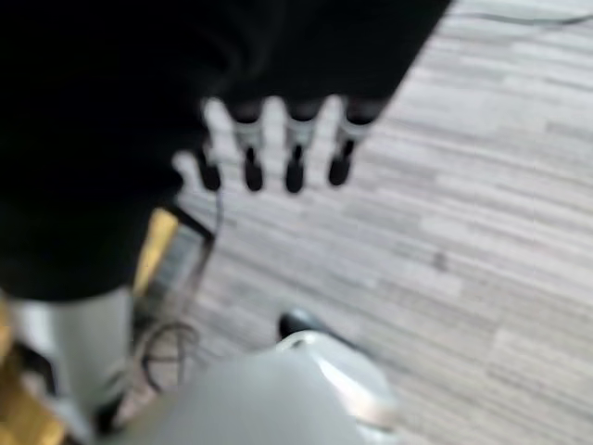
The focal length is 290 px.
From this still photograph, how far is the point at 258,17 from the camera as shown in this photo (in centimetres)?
5.8

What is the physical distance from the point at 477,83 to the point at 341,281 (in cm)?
59.1

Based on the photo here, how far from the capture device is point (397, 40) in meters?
0.076

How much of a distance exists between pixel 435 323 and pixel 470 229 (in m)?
0.204

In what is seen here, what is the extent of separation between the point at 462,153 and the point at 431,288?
31.9 centimetres

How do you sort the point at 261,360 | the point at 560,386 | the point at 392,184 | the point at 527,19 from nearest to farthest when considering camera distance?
the point at 261,360, the point at 560,386, the point at 392,184, the point at 527,19

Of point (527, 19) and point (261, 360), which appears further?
point (527, 19)

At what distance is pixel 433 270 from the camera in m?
0.577

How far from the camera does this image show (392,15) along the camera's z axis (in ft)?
0.226

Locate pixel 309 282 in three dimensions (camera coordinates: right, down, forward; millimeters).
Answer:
(54, 96, 619)

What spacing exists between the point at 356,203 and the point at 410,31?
0.597 metres

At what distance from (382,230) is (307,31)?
59.2 cm

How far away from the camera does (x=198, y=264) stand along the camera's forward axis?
690mm

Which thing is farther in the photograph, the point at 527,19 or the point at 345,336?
the point at 527,19

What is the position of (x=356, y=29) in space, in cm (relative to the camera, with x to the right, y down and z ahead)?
(1.7, -5.0, 7.0)

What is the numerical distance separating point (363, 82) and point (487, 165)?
0.693m

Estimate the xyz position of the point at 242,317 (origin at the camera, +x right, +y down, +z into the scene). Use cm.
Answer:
(-8.9, 17.2, 62.4)

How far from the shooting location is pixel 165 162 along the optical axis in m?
0.063

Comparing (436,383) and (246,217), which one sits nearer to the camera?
(436,383)

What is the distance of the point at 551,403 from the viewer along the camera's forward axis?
473 mm

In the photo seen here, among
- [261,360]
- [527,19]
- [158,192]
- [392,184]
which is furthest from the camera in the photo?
[527,19]

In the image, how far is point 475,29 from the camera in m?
0.771

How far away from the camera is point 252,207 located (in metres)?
0.712
